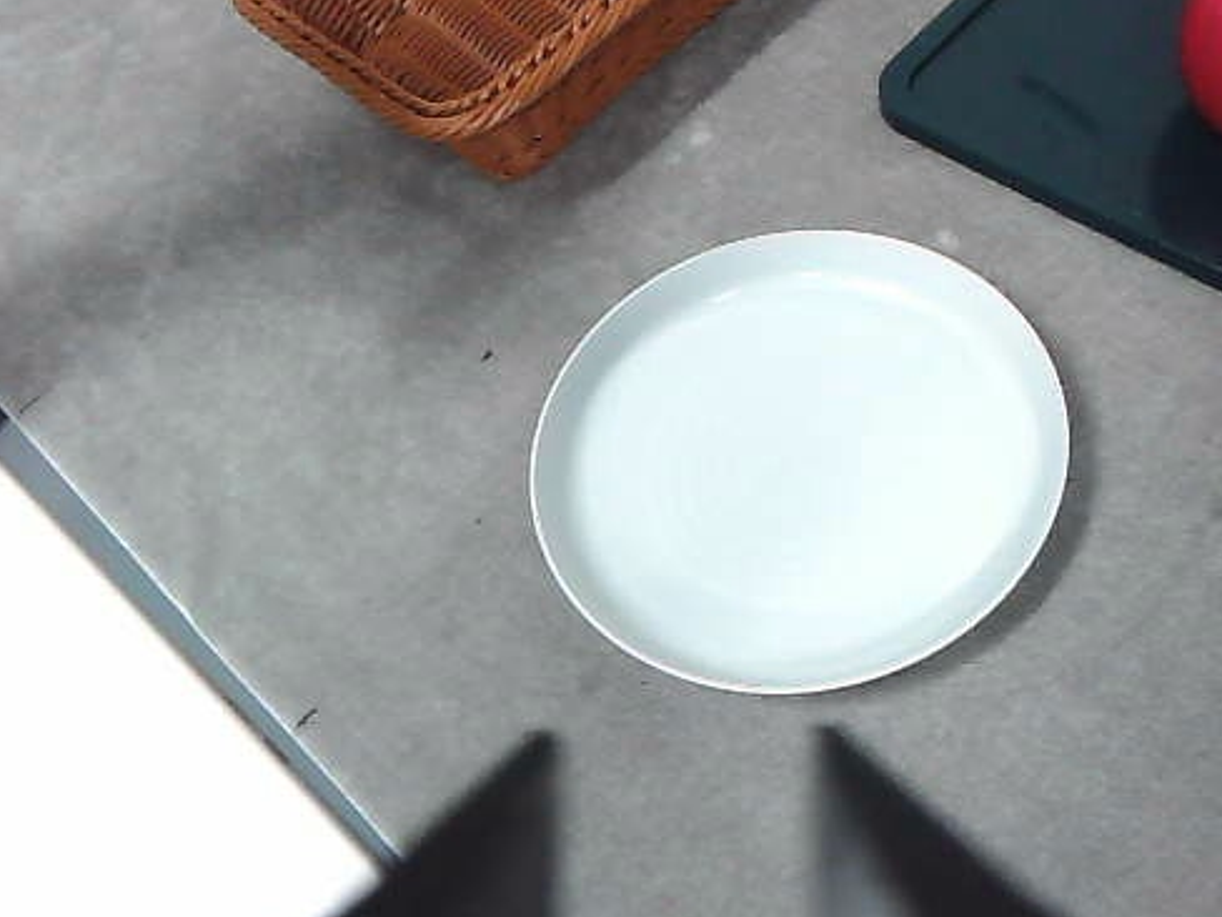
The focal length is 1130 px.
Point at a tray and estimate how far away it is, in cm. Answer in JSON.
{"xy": [1042, 81], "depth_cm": 45.9}
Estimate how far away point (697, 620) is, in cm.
37.6
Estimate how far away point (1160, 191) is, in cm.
41.9
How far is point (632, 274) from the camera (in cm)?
46.3
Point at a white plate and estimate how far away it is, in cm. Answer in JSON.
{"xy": [797, 477], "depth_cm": 39.6}
